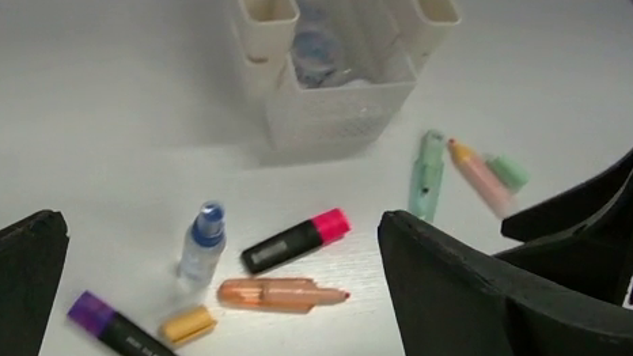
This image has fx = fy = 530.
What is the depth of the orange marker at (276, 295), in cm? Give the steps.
Actual span ~ 11.7 cm
Edges: (218, 295), (348, 295)
Span in the image = 348 - 218 = 130 px
Distance = focal length * actual span / span in the image = 530 * 11.7 / 130 = 47.7 cm
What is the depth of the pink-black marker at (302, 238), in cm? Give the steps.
Actual span ~ 10.7 cm
Edges: (245, 264), (347, 218)
Span in the image = sqrt((347 - 245)**2 + (264 - 218)**2) = 112 px
Distance = focal length * actual span / span in the image = 530 * 10.7 / 112 = 50.6 cm
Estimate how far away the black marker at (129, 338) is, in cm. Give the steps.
Actual span ~ 2.6 cm
Edges: (118, 354), (138, 326)
Span in the image = sqrt((138 - 118)**2 + (354 - 326)**2) = 34 px
Distance = focal length * actual span / span in the image = 530 * 2.6 / 34 = 40.5 cm
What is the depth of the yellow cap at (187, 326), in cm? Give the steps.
Actual span ~ 4.1 cm
Edges: (164, 337), (211, 316)
Span in the image = sqrt((211 - 164)**2 + (337 - 316)**2) = 51 px
Distance = focal length * actual span / span in the image = 530 * 4.1 / 51 = 42.6 cm
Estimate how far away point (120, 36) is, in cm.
58.8
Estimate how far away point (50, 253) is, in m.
0.142
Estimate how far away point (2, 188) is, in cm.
47.9
